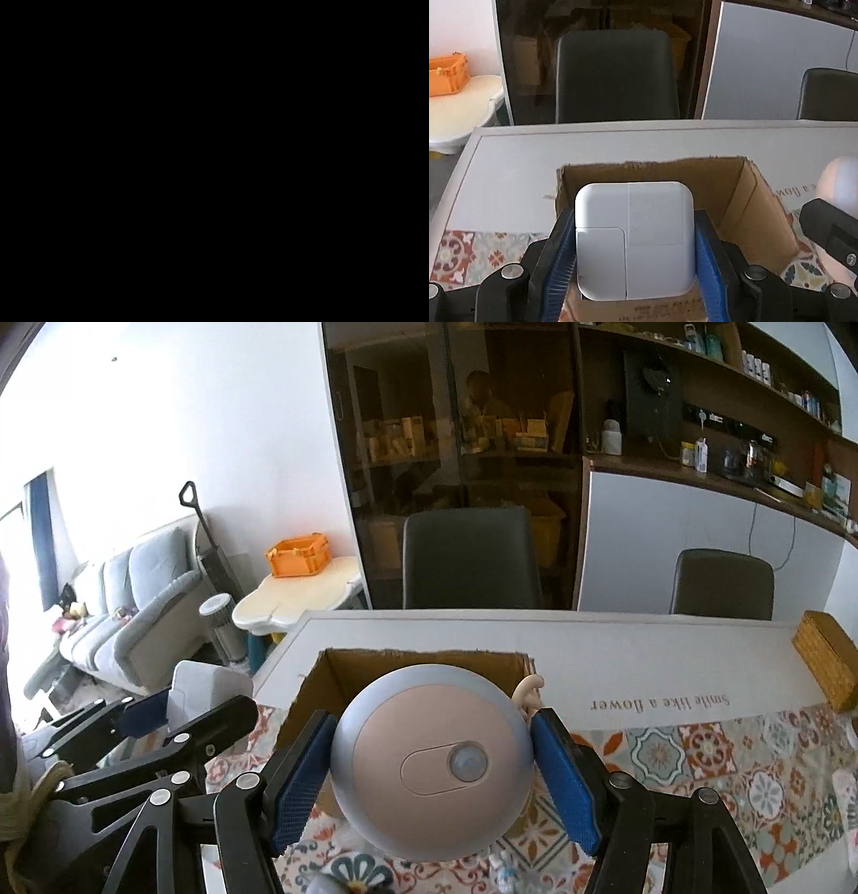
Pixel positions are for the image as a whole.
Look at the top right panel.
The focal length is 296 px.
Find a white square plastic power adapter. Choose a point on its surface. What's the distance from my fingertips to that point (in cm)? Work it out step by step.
Where the fingertips would meet: pixel (632, 218), depth ≈ 13.1 cm
White square plastic power adapter: pixel (634, 241), depth ≈ 9.6 cm
Ahead = object depth - fingertip depth = 9.6 - 13.1 = -3.5 cm
Right of the fingertips ≈ 0.1 cm
Down from the fingertips ≈ -0.1 cm
Total distance = sqrt(ahead^2 + right^2 + down^2) = sqrt((-3.5)^2 + 0.1^2 + (-0.1)^2) = 3.5 cm
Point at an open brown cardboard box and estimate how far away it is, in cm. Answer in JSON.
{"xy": [753, 200], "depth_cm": 34.0}
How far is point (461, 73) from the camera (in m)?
1.277
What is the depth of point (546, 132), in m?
0.633
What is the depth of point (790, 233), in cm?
26.2
